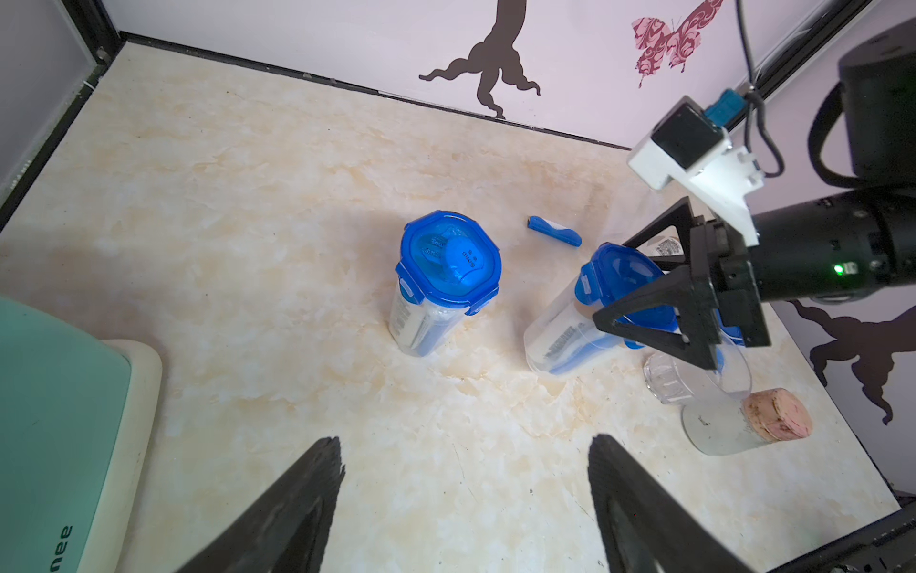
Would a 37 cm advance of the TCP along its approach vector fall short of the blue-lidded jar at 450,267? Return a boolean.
False
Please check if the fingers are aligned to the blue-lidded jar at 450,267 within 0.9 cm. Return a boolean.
False
